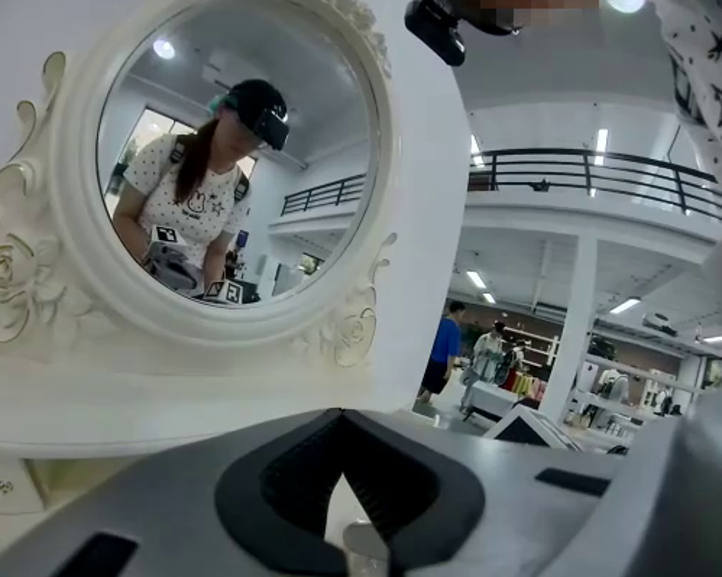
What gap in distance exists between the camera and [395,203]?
1.526ft

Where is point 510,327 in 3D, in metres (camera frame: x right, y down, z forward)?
(4.062, 1.003, 5.323)

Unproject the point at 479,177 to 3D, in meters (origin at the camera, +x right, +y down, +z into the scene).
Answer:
(1.851, -1.743, 3.045)

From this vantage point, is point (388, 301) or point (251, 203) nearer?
point (251, 203)

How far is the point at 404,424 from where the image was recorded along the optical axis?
0.085m

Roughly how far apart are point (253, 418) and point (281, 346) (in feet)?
0.416

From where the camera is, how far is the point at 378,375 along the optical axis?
55.6cm

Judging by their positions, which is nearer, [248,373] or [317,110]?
[248,373]

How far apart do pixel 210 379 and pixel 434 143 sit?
2.671 ft

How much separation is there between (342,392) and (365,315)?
17.4cm

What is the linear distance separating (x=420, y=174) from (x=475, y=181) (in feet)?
10.756

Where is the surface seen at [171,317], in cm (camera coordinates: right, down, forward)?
(-20.8, 2.9, 19.0)

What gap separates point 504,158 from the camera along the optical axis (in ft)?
9.856

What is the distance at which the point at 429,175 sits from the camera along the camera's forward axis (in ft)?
1.981

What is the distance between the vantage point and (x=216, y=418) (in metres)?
0.237

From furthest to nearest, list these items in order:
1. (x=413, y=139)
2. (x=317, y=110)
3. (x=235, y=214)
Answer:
(x=413, y=139)
(x=317, y=110)
(x=235, y=214)

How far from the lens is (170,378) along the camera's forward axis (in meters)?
0.198

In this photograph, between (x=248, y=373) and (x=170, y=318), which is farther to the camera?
(x=248, y=373)

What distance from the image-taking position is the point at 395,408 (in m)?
0.748

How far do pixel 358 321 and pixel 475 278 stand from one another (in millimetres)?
5038

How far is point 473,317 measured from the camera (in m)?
5.560

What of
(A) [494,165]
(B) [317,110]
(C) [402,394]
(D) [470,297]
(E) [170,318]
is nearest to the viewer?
(E) [170,318]

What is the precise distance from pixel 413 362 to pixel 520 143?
16.282 feet
